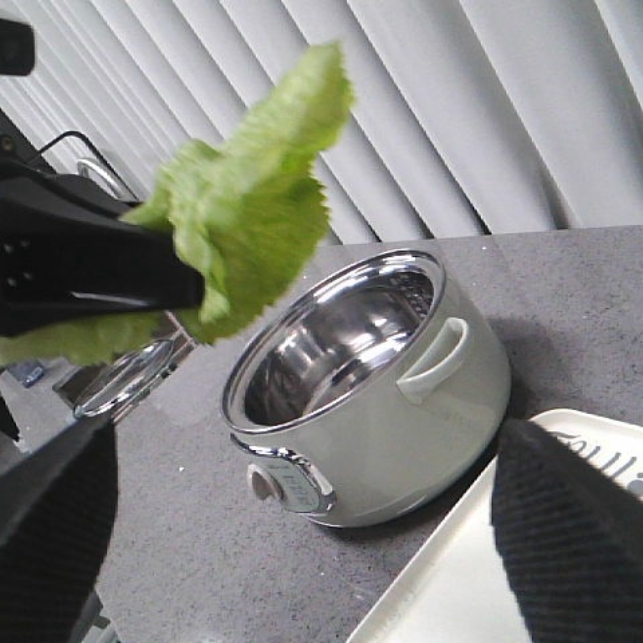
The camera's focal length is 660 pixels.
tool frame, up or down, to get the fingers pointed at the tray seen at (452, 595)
down

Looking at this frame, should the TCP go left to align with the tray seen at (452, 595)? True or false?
false

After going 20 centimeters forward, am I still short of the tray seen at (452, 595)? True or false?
true

